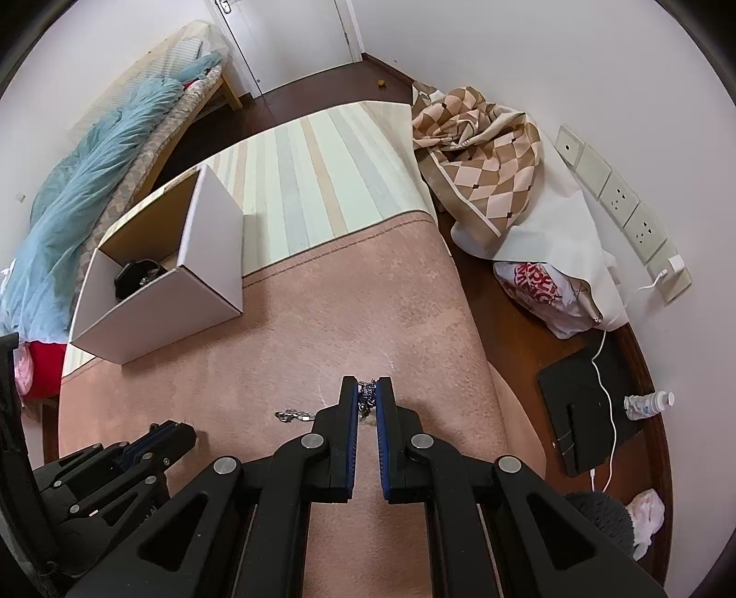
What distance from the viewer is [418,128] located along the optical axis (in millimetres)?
572

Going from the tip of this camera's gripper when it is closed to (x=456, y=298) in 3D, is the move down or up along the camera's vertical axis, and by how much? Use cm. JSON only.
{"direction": "up", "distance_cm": 4.5}

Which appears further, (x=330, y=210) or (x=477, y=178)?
(x=477, y=178)

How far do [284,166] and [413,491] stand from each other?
318mm

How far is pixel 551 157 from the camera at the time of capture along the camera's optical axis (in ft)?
1.567

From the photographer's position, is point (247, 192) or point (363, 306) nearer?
point (363, 306)

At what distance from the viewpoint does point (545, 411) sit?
1.604 feet

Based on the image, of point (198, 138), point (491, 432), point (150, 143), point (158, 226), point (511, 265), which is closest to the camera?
point (491, 432)

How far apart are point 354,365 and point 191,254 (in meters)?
0.123

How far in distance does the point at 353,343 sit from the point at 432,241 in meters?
0.091

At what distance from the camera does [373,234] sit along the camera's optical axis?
0.678 feet

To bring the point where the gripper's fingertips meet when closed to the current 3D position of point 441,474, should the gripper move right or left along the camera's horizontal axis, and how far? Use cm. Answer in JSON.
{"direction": "right", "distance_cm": 1.7}

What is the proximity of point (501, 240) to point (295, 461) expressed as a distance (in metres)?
0.599

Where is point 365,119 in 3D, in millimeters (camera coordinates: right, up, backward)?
(-1, 237, -290)

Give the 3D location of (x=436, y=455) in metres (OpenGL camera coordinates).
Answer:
(0.019, -0.038, -0.067)

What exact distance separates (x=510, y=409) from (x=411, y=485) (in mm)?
145

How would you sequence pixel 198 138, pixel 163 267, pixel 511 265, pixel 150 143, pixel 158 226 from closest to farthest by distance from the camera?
pixel 158 226 → pixel 163 267 → pixel 511 265 → pixel 150 143 → pixel 198 138

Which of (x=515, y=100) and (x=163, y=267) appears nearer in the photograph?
(x=163, y=267)

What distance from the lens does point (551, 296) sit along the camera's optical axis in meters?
0.430

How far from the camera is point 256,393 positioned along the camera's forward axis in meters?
0.173

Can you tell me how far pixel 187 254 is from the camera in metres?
0.145

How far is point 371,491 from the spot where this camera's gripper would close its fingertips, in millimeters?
62

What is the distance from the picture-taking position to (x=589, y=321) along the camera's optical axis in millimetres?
448

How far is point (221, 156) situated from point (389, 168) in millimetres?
277

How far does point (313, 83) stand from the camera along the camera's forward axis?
1521 millimetres

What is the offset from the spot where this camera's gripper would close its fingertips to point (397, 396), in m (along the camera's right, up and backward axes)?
(0.016, -0.011, -0.026)

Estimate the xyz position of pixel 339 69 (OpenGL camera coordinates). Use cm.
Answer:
(-21.2, 190.4, -160.0)
